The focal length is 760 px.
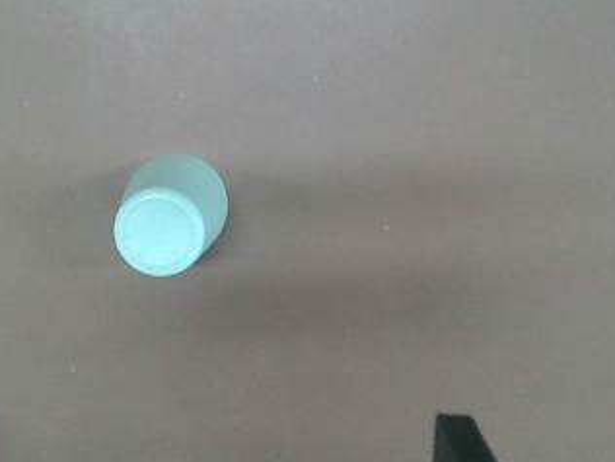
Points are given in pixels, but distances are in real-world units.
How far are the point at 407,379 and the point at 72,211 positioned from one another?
0.907 feet

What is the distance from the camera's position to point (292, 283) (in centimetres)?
55.8

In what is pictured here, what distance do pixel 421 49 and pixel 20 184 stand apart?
0.989 feet

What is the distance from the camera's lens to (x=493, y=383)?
0.58 metres

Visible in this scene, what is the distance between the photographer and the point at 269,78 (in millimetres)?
522

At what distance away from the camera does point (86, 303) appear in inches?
21.89

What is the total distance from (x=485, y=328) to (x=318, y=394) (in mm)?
134

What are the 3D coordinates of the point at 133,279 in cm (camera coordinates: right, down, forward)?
(-12.8, 3.5, 55.3)

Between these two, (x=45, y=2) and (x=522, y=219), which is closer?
(x=45, y=2)

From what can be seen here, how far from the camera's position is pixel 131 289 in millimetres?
555

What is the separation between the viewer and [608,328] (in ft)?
1.89

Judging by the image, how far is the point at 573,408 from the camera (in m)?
0.59

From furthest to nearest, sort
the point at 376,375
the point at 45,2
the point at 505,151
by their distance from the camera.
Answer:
the point at 376,375 > the point at 505,151 > the point at 45,2

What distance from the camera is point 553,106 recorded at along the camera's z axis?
0.53m

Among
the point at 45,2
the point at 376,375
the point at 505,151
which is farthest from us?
the point at 376,375

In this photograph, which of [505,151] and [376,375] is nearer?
[505,151]

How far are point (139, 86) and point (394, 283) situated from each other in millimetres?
232

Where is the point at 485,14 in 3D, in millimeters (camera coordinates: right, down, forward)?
(123, -150, 516)

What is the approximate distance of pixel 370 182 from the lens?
54.2 cm

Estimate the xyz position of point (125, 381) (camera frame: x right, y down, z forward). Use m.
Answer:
(-0.137, 0.112, 0.572)

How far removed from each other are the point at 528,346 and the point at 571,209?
0.11 metres

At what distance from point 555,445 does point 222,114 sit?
35.5 centimetres
